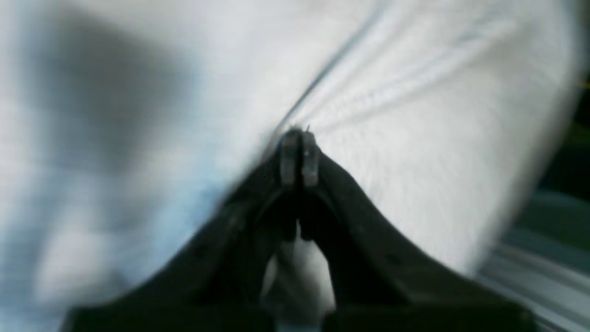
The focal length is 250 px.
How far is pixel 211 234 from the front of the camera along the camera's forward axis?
6.8 cm

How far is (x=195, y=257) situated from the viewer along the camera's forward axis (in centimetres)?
6.1

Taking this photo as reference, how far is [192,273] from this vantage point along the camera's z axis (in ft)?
0.18

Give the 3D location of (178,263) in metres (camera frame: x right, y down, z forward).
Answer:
(-0.029, 0.023, 0.060)

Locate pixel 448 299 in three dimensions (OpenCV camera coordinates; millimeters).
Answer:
(29, 25, 48)

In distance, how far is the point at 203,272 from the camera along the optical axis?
0.185ft

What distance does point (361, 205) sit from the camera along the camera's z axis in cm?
7.6

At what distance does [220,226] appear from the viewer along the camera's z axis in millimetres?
70

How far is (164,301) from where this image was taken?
0.163 ft

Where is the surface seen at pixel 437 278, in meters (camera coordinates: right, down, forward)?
(0.029, 0.023, 0.053)

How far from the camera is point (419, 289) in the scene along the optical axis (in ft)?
0.16

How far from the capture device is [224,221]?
0.236 ft
